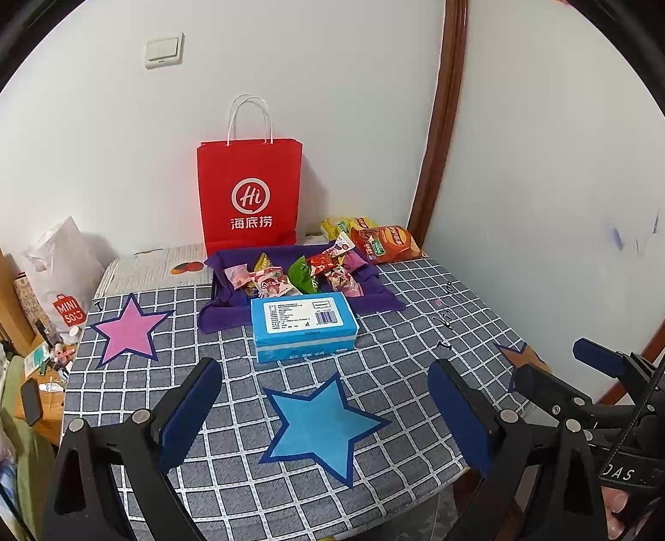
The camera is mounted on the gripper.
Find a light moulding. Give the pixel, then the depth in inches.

I don't see the light moulding anywhere in the frame.

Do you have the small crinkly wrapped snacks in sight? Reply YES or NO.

YES.

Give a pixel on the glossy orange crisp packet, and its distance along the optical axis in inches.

387,243, 26.1 in

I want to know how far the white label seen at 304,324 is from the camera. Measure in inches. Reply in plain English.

14.7 in, roughly.

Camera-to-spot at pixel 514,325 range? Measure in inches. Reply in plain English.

Around 23.6 in.

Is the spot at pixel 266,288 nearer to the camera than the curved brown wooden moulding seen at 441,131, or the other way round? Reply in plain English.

The spot at pixel 266,288, it seems.

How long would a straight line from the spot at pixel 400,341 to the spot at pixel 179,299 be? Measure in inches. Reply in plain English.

Roughly 16.7 in in a straight line.

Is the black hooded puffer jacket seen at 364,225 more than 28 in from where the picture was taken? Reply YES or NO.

This photo doesn't show any black hooded puffer jacket.

